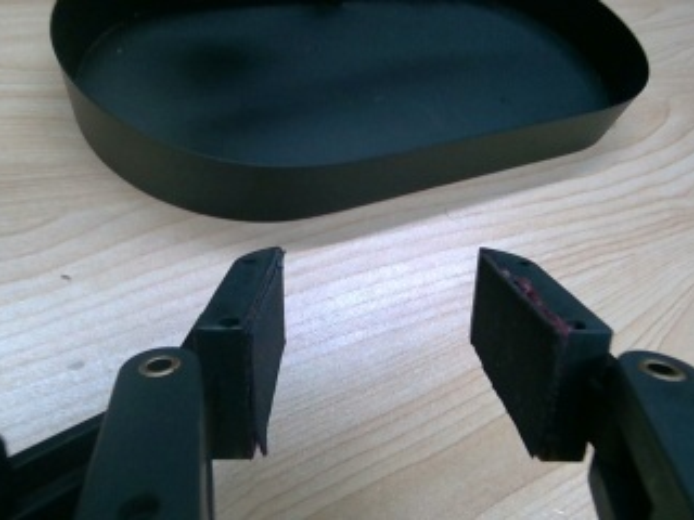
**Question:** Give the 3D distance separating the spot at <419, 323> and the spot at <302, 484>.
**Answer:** 66 millimetres

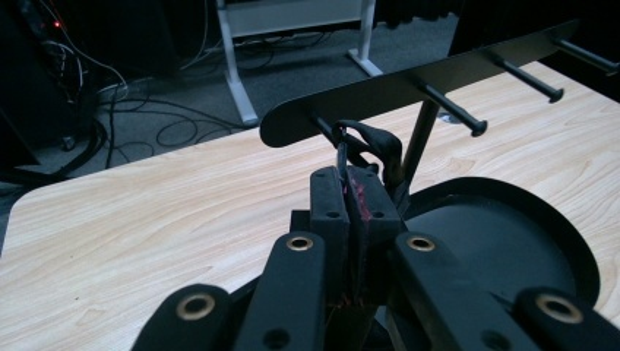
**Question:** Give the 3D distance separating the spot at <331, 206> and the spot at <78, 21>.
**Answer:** 1807 millimetres

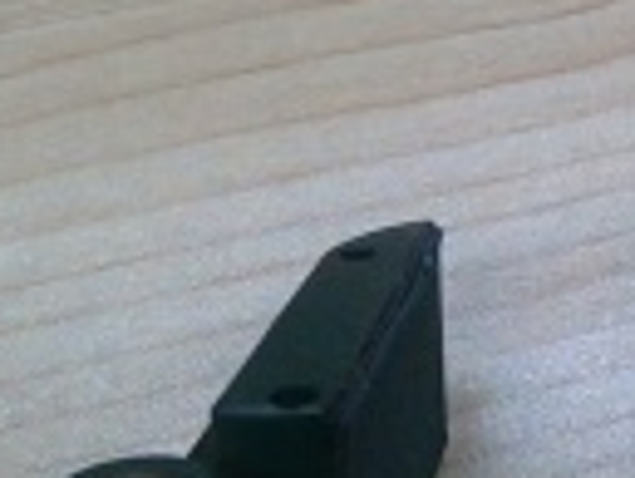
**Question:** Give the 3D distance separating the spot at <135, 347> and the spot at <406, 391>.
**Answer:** 47 millimetres

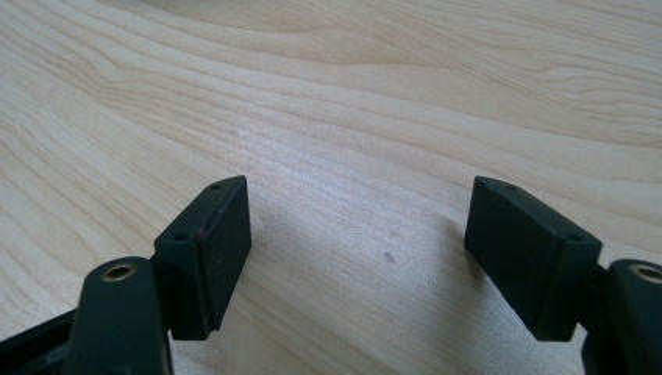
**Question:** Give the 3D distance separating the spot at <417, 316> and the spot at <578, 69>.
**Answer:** 124 millimetres

